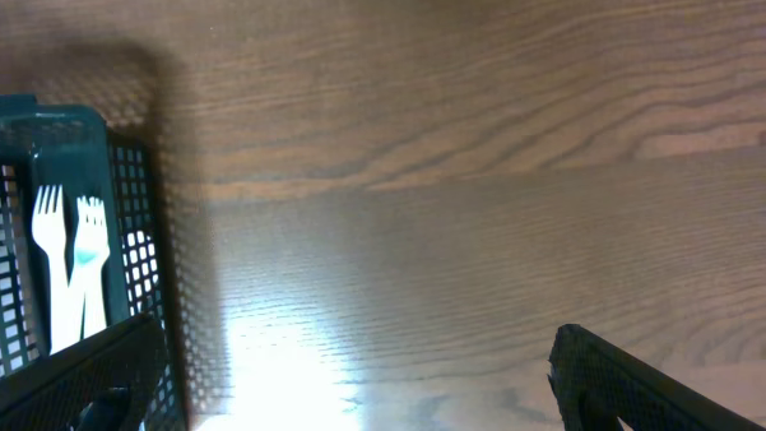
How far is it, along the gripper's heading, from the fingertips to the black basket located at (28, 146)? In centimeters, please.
23.6 cm
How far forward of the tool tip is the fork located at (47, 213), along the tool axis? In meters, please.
0.226 m
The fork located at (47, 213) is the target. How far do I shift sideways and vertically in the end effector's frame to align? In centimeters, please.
Left by 25.2 cm, down by 7.8 cm
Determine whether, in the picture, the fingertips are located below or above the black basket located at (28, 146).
Below
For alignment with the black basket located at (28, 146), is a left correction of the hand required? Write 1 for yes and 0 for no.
1
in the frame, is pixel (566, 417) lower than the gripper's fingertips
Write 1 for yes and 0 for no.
1
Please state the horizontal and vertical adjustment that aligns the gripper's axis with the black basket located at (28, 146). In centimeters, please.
Left by 25.8 cm, down by 2.4 cm
